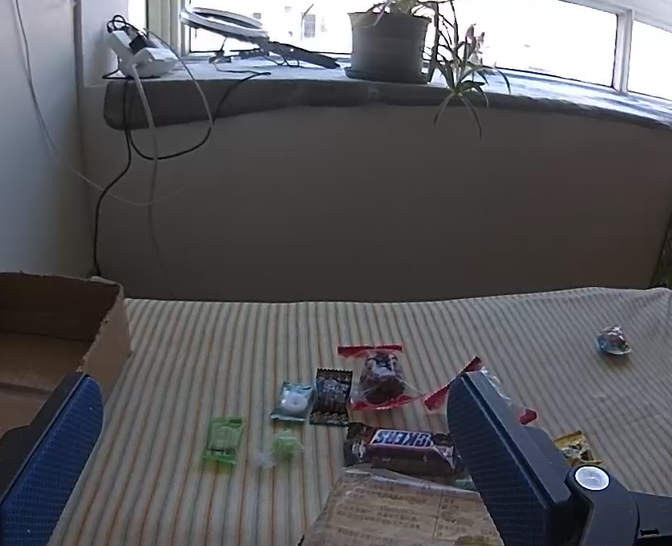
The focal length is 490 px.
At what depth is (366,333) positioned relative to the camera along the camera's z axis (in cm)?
45.4

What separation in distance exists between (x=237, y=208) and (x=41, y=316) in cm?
42.3

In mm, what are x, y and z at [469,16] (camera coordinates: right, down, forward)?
(455, -814, 1405)

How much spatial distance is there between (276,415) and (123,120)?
22.07 inches

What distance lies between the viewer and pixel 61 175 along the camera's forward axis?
0.640 metres

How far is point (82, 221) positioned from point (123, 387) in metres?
0.483

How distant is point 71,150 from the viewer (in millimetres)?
676

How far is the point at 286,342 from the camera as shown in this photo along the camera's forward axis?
432 millimetres

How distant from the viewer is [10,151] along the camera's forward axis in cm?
48.6

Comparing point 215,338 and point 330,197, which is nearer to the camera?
point 215,338

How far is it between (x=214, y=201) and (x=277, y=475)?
544 millimetres

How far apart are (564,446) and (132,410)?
320 millimetres

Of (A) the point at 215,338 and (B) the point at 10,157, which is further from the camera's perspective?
(B) the point at 10,157

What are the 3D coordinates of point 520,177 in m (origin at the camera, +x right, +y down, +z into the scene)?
(0.330, -0.163, 0.823)

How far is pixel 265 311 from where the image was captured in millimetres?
478

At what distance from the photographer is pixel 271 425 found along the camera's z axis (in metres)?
0.342

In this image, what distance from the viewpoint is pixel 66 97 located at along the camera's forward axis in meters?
0.633

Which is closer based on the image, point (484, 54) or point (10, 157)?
point (10, 157)

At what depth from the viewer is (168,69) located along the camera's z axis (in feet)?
2.475

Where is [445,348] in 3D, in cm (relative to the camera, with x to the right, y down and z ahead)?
(10.0, 6.9, 44.0)

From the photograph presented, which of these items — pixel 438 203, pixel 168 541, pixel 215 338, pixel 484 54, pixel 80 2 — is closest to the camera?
pixel 168 541

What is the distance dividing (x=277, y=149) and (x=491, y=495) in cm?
71.0

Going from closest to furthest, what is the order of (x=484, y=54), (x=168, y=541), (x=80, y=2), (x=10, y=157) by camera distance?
(x=168, y=541), (x=10, y=157), (x=80, y=2), (x=484, y=54)
